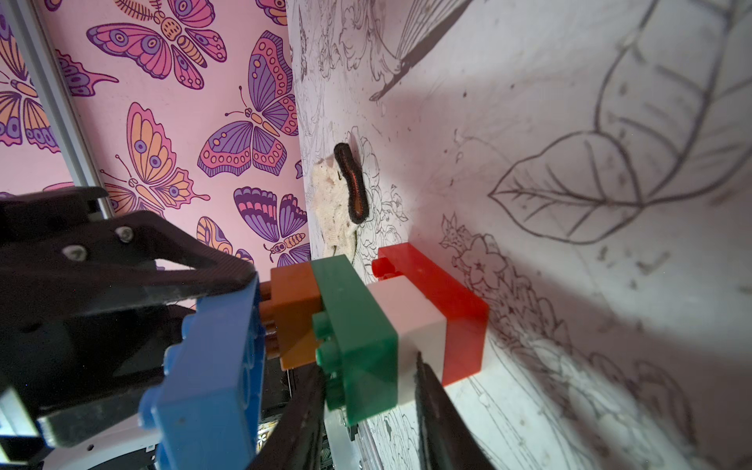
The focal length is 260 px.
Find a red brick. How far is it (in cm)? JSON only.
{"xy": [455, 318], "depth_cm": 9.3}
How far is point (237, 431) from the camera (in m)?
0.08
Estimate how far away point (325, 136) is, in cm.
30.8
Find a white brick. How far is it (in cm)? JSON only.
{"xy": [407, 322], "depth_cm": 9.1}
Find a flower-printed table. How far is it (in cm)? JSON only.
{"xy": [610, 346], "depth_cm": 6.3}
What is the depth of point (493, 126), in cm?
8.7
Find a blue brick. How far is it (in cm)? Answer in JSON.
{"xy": [207, 366], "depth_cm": 7.9}
